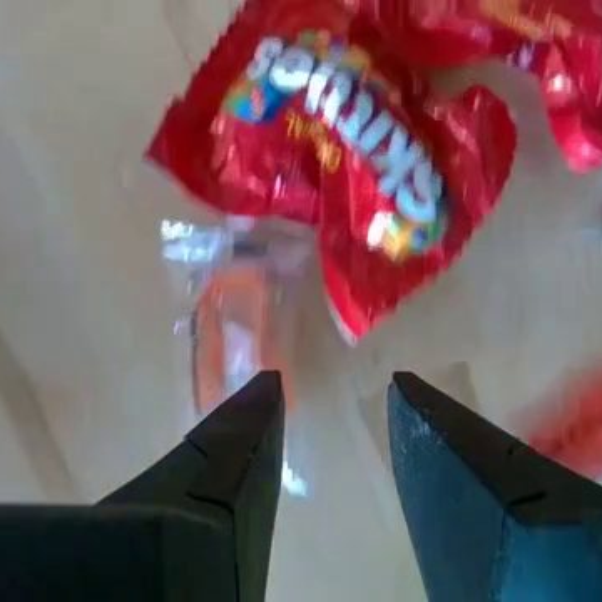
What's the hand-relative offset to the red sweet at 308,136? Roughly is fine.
Left 6 millimetres / up 50 millimetres / forward 29 millimetres

